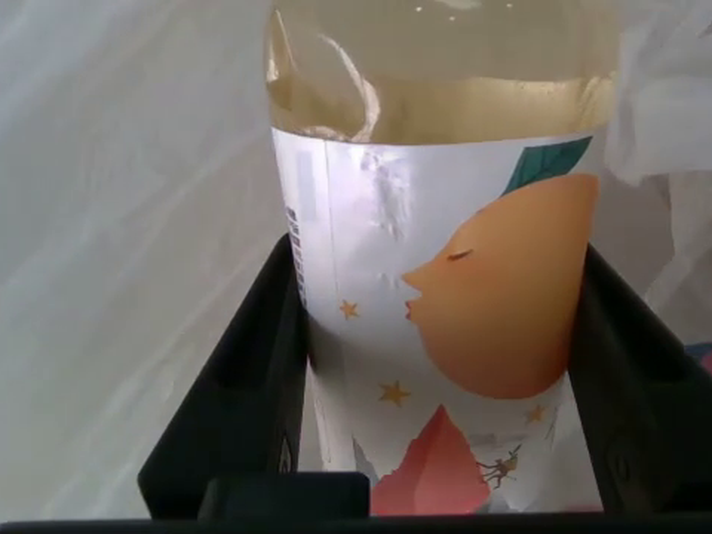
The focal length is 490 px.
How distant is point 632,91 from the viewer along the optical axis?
16.4 centimetres

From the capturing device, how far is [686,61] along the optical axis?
0.503 ft

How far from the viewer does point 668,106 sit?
5.96 inches

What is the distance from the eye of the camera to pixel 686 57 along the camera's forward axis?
15.4 centimetres

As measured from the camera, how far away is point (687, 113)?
0.477 ft

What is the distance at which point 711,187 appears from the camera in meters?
0.146

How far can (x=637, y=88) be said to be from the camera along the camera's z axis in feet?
0.533

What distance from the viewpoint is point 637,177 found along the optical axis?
158 mm

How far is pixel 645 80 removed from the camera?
0.162m
